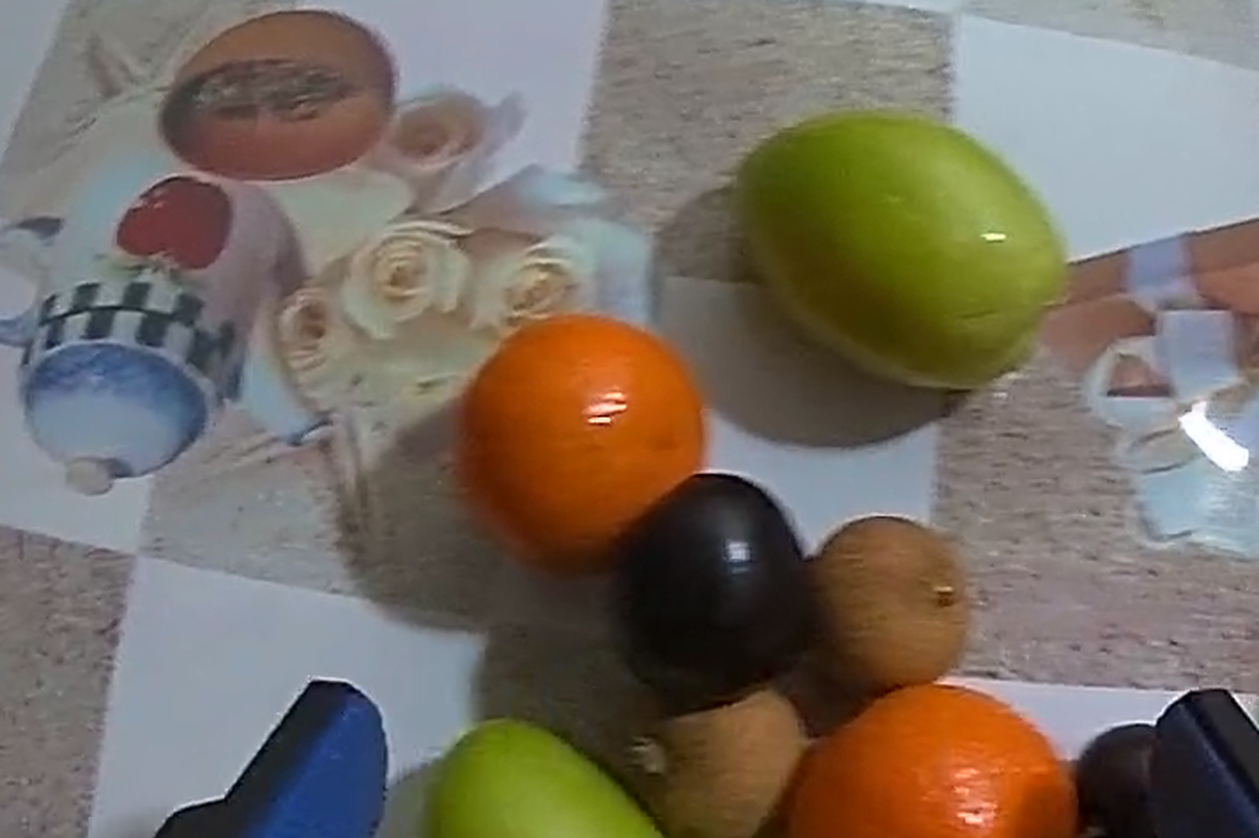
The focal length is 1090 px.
Imagine showing someone this image flipped left-to-right; which object would they see farther right, the green fruit near 900,244 or the small orange near 577,428?
the small orange
Would it be false to say the green fruit near 900,244 is to the left of the small orange near 577,428 from the camera's view?
yes
